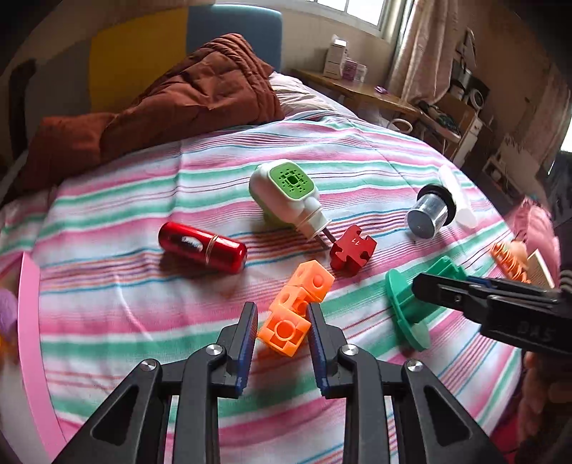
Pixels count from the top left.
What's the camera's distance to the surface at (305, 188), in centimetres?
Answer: 18.2 cm
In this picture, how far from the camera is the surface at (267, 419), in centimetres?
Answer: 10.2 cm
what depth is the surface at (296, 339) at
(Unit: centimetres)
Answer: 10.3 cm
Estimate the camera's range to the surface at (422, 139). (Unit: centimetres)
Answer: 126.4 cm
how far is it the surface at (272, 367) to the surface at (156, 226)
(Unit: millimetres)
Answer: 154 mm
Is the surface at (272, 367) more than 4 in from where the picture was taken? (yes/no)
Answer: yes
